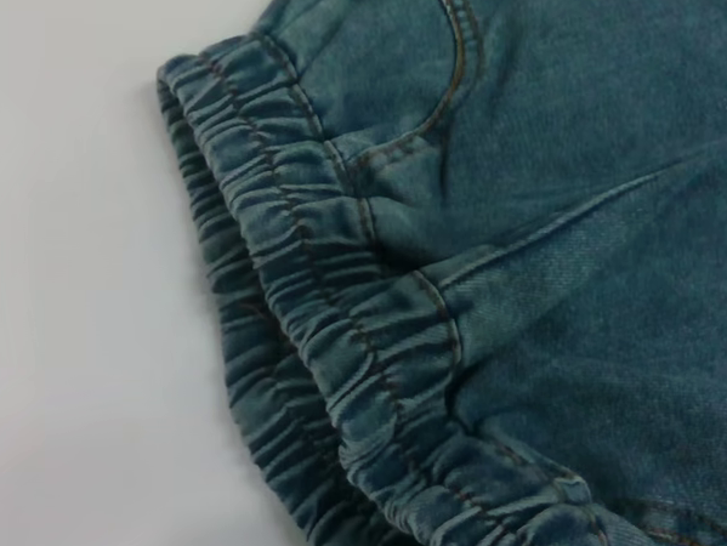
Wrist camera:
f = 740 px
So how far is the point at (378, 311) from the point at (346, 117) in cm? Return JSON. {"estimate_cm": 8.3}
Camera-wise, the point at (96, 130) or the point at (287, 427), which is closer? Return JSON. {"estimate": "point at (287, 427)"}
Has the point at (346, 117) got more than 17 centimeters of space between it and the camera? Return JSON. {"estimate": true}
